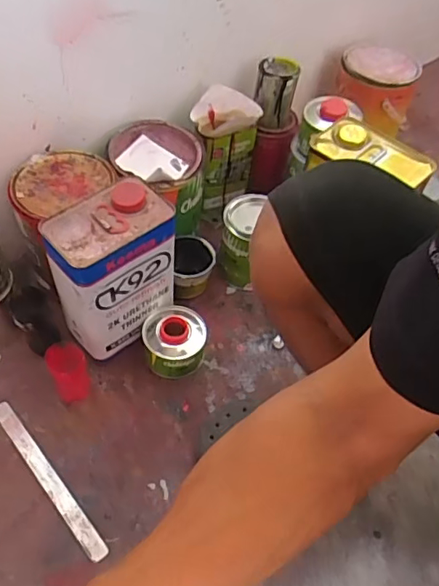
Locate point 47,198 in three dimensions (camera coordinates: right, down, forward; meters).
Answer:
(-0.260, -0.142, 0.778)

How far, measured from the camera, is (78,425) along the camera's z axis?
0.78 meters

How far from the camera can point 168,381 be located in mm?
824

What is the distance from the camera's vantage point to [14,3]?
0.68 meters

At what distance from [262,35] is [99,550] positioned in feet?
3.09

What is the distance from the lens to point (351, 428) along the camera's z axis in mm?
312

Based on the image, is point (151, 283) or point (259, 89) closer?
point (151, 283)

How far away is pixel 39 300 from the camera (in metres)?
0.79

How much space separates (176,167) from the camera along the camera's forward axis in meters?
0.87

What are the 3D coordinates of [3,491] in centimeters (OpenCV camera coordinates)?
(-31.1, 28.4, 69.9)

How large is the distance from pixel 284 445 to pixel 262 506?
0.133 ft

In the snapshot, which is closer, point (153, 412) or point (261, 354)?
point (153, 412)

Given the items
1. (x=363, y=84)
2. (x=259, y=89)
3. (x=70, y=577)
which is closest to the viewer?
(x=70, y=577)

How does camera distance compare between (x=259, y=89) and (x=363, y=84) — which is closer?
(x=259, y=89)

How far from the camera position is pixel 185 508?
318 millimetres

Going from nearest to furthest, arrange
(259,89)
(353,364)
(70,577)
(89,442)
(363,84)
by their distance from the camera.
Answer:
(353,364) < (70,577) < (89,442) < (259,89) < (363,84)

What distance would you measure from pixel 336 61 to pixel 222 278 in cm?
56.3

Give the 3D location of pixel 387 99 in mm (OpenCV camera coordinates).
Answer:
(329, -379, 1106)

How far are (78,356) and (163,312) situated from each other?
15.9 cm

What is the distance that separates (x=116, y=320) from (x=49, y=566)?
35.3 centimetres

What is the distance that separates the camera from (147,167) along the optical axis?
0.85m

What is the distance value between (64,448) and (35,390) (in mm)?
113

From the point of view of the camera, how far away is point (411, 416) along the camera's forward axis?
28.9 centimetres
